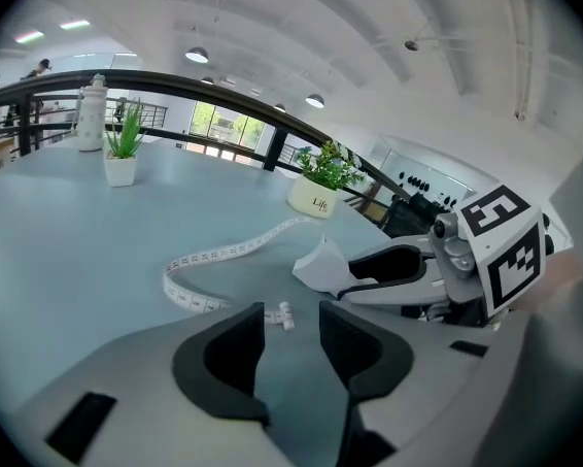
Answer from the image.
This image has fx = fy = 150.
Query: Let me know the depth of the spot at pixel (347, 111). (Unit: feet) Number only.
Result: 12.2
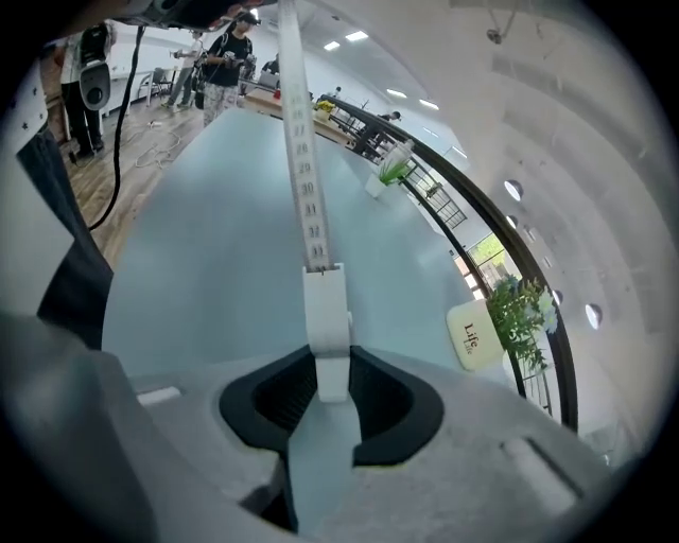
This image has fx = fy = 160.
Query: Let me know the depth of the spot at pixel (444, 285). (Unit: feet) Number only.
Result: 1.1
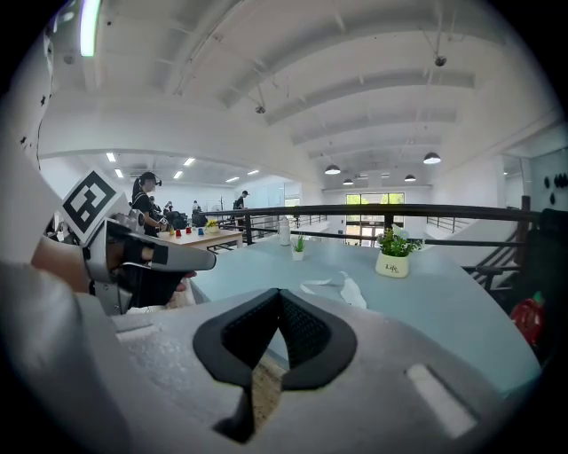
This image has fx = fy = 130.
Query: Let me know the depth of the spot at pixel (226, 130). (Unit: feet) Number only.
Result: 8.9
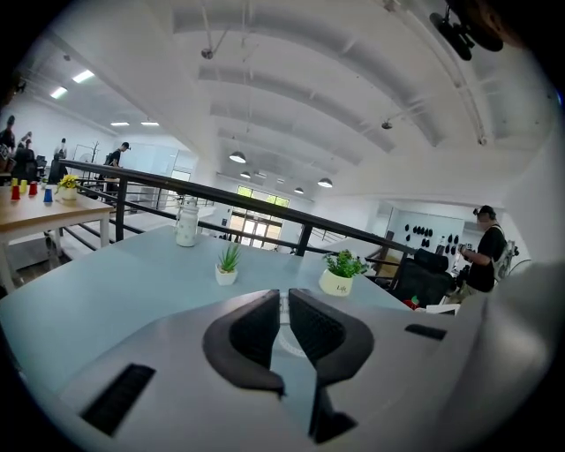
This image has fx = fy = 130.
Query: Let me know the depth of the spot at pixel (394, 130). (Unit: feet) Number only.
Result: 7.7
